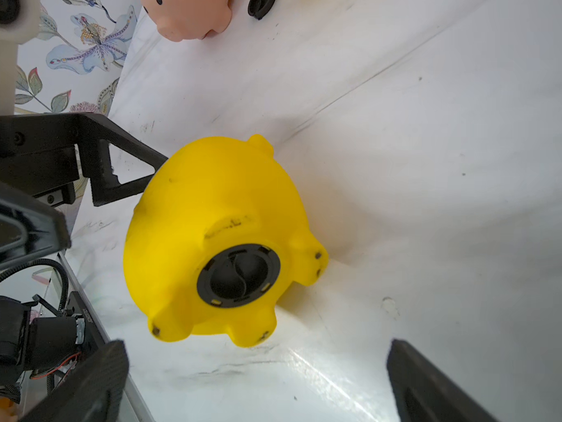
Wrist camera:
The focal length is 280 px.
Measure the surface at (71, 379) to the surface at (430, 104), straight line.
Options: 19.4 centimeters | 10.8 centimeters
19.4 centimeters
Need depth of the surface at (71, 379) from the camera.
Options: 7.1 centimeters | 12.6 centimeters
7.1 centimeters
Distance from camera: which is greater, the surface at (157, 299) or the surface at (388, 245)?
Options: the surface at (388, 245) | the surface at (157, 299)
the surface at (388, 245)
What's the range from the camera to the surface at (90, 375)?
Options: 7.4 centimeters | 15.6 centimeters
7.4 centimeters
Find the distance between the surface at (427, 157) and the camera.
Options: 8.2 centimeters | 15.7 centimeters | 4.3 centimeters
15.7 centimeters
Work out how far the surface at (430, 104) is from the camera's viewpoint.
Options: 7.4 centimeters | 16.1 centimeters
16.1 centimeters
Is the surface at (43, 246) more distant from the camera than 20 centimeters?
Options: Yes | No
No
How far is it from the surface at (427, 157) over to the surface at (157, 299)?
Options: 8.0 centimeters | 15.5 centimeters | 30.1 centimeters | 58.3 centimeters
15.5 centimeters
